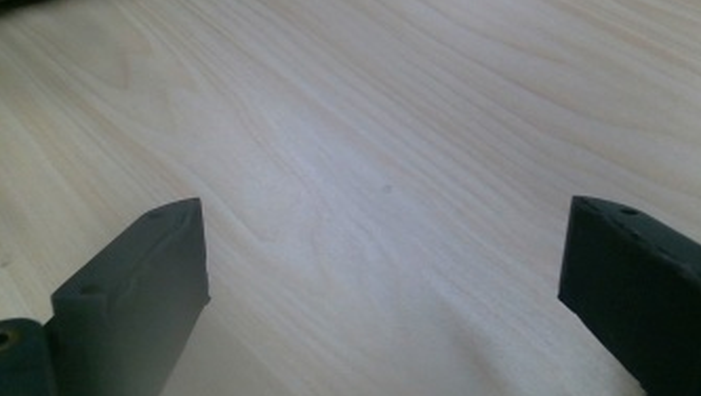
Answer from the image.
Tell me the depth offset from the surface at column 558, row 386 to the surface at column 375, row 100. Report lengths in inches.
about 2.2 in
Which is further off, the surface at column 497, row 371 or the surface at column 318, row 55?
the surface at column 318, row 55
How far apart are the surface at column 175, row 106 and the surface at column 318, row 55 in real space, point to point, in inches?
about 2.8 in
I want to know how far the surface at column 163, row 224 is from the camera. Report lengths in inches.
about 3.2 in
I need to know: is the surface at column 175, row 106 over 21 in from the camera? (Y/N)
N
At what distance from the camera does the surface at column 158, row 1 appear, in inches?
about 9.7 in
